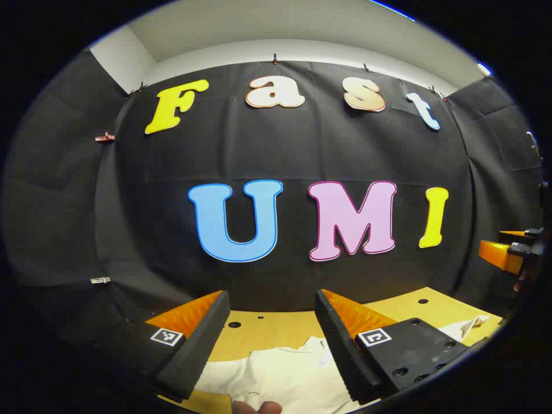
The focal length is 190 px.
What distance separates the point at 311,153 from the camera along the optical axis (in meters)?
0.62

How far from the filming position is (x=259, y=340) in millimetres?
480

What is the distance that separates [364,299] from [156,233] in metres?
0.94

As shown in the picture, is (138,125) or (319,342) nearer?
(319,342)

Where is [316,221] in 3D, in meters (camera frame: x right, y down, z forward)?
(0.139, 0.054, 0.617)

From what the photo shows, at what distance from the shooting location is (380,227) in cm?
60.6

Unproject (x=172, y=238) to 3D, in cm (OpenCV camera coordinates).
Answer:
(-39.9, 13.5, 61.9)

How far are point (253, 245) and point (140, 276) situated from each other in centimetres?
53.8

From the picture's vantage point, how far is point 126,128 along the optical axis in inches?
23.53

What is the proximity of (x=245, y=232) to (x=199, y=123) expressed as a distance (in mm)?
507

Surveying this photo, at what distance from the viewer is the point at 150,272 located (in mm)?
615

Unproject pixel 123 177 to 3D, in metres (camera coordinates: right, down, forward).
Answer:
(-0.665, -0.151, 0.592)

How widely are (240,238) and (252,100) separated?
23.81 inches

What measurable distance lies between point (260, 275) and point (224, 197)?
0.35 meters

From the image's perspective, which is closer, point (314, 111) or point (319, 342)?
point (319, 342)

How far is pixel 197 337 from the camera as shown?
65 mm

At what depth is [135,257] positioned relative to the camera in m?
0.59

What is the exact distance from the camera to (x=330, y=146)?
2.020ft

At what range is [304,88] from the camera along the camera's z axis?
62.4cm

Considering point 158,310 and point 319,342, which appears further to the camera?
point 158,310

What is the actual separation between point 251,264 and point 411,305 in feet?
2.45
